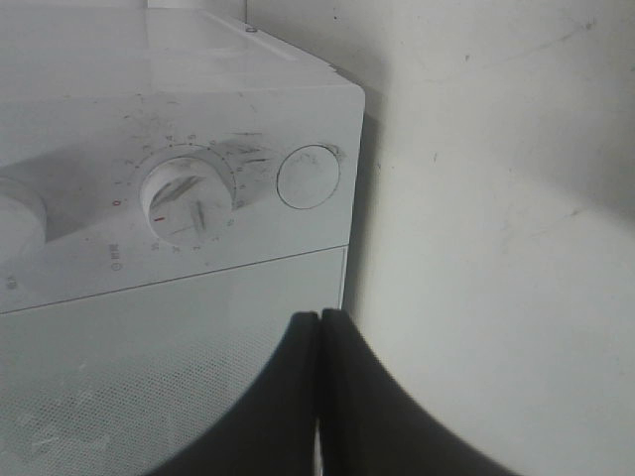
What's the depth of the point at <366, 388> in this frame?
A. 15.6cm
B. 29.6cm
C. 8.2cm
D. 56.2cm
C. 8.2cm
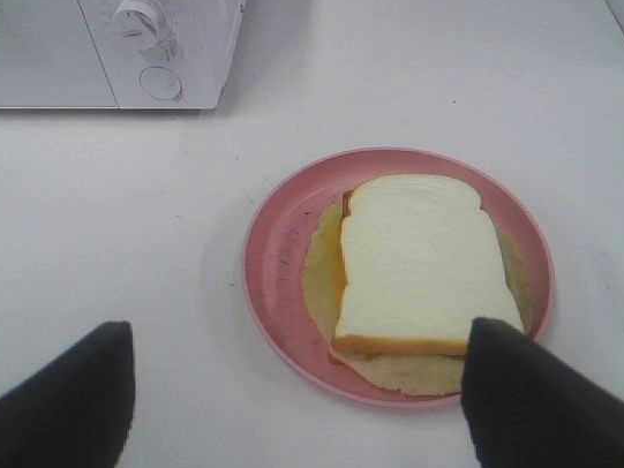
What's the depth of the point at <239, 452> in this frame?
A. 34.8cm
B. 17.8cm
A. 34.8cm
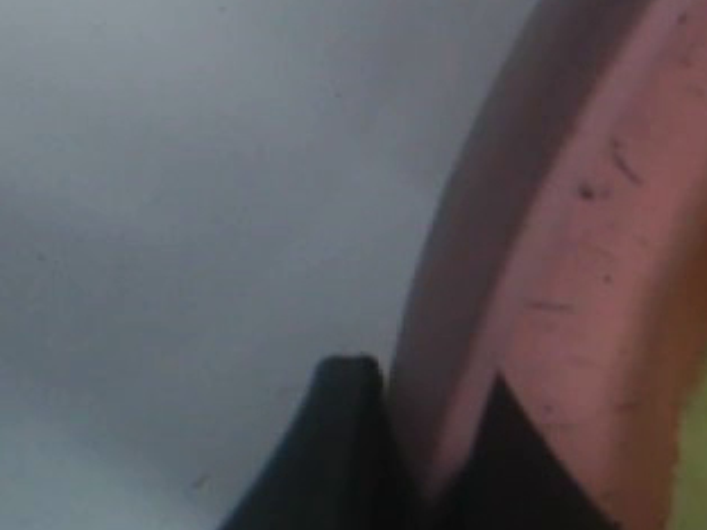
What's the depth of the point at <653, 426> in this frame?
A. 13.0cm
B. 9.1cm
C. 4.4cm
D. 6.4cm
A. 13.0cm
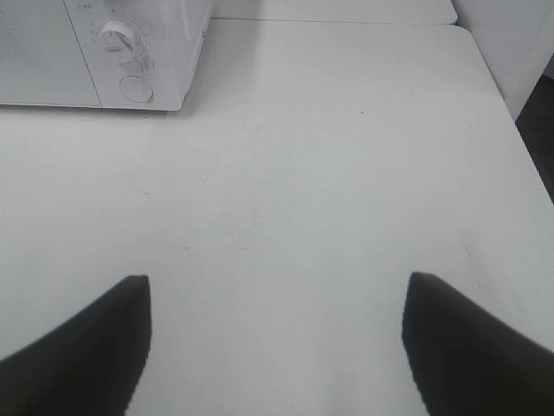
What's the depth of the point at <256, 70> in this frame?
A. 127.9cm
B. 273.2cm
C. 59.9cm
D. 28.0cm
C. 59.9cm
